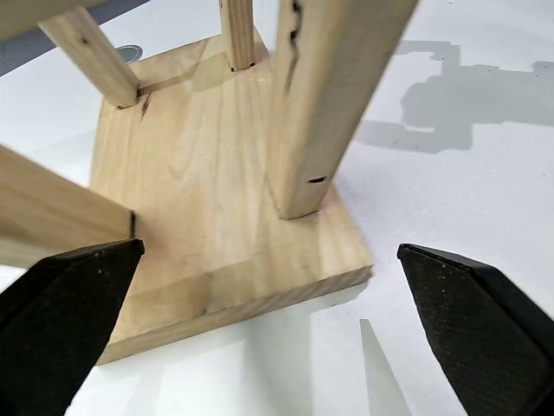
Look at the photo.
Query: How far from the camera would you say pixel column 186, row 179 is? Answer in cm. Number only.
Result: 15.9
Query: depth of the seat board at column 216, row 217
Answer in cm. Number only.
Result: 14.2
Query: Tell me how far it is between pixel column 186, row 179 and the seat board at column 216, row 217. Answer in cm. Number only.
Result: 3.6
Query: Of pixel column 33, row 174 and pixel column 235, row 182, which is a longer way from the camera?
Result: pixel column 235, row 182
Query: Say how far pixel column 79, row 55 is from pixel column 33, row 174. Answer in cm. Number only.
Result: 11.5
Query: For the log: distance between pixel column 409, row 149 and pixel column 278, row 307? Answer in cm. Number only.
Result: 13.6
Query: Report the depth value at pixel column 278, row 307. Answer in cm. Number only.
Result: 13.1
